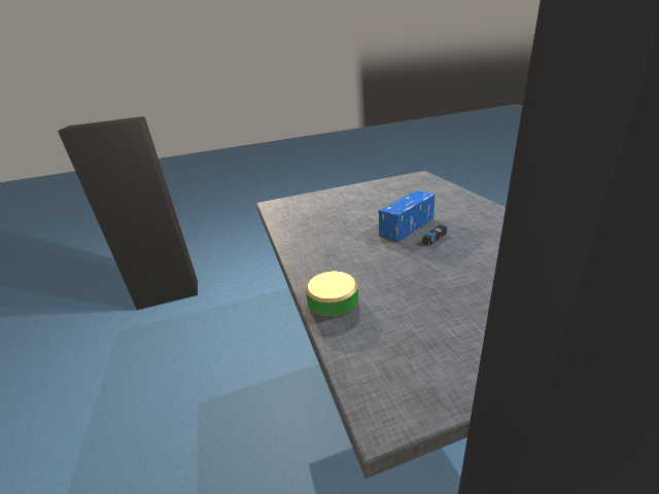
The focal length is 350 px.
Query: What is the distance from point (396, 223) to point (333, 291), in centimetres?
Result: 25.0 centimetres
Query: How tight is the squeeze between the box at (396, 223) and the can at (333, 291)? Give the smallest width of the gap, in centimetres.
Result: 19.1 centimetres
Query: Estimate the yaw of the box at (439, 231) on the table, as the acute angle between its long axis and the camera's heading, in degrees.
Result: 47°
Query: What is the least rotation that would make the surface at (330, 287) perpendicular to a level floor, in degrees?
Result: 90°
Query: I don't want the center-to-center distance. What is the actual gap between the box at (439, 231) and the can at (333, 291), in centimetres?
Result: 21.4 centimetres
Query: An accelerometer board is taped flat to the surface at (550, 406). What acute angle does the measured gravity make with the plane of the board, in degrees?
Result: 0°
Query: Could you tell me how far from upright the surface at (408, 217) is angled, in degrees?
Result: 1°
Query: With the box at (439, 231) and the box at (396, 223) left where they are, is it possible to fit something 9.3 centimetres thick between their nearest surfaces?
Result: no
